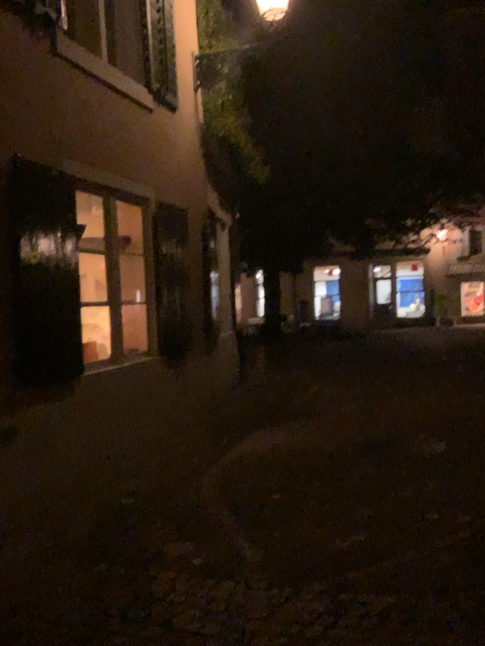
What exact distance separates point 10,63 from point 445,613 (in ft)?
13.3

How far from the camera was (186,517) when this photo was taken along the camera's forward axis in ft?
14.5

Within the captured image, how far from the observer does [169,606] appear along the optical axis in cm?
322

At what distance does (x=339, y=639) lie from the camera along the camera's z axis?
288 centimetres

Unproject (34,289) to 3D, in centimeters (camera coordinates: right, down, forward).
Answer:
(-138, -23, 469)

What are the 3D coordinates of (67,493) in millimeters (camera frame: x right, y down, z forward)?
(-1165, 1141, 4713)

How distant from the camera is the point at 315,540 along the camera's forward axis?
13.0 feet

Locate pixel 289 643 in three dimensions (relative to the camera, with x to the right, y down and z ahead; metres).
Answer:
(0.19, 1.31, 2.89)

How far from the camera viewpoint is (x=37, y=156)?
4854 millimetres

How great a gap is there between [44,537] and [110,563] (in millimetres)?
591

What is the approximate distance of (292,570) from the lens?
3589 mm

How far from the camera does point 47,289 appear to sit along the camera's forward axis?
483cm

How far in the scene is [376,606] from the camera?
3131 millimetres

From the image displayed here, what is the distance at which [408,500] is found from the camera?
4.57m
